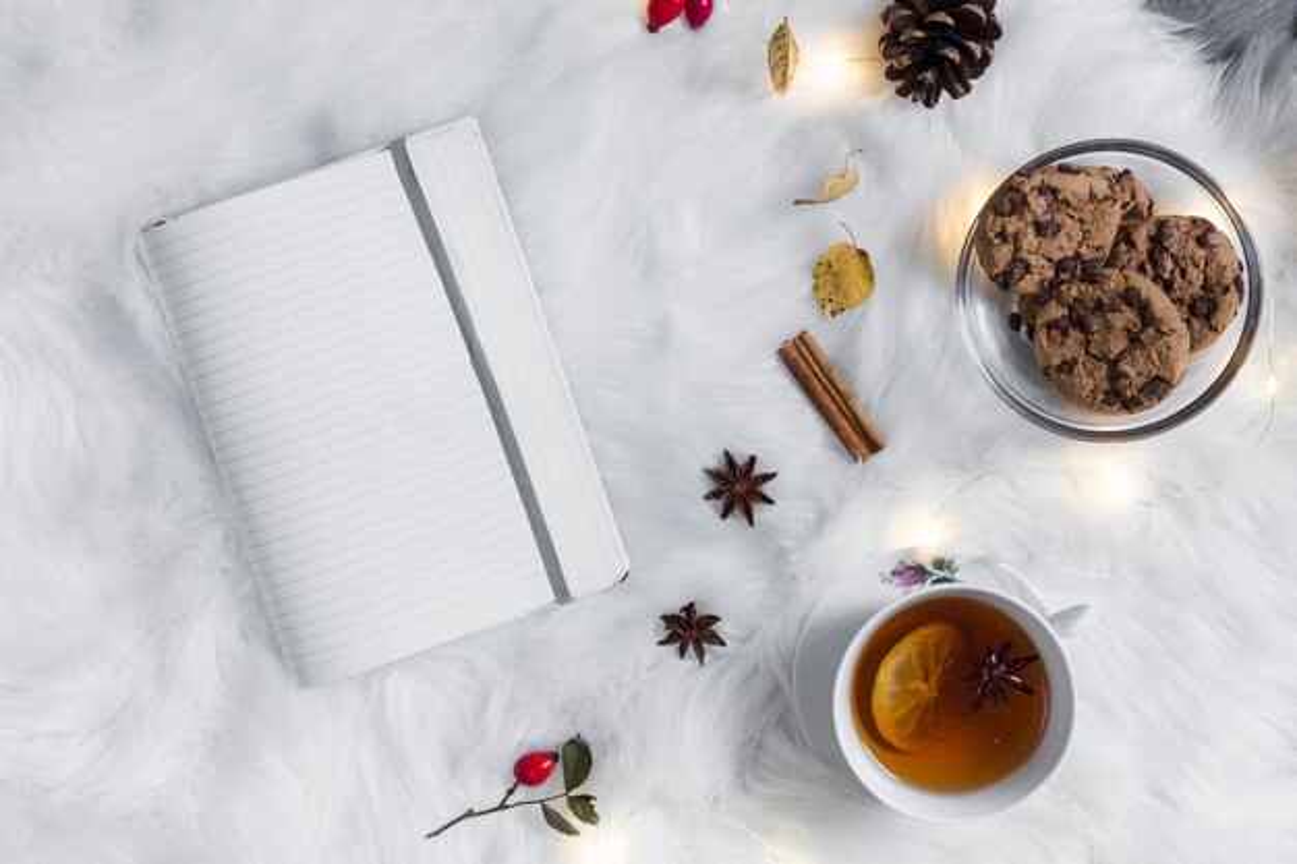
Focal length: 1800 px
Q: How long is it, the chocolate chip cookie seen at [1055, 224]? Use inches. No need to be exact. Answer in JSON.
A: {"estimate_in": 3}
Q: Does the berry sprig with leaf seen at [537, 778] surpass 4 inches in width? Answer in JSON.
A: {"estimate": false}
Q: will need to grip the glass bowl seen at [1020, 351], how wide is it
Use inches. No need to be exact. Answer in JSON.
A: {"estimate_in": 5}
Q: Whats the length of the berry sprig with leaf seen at [537, 778]
Use inches. No need to be exact. Answer in JSON.
A: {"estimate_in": 3}
